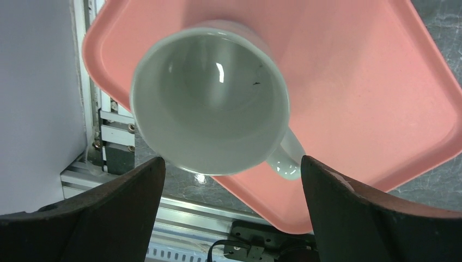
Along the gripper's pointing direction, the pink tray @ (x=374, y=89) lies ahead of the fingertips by 7.8 centimeters.
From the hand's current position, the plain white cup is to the left.
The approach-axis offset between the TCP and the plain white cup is 7.2 centimeters.
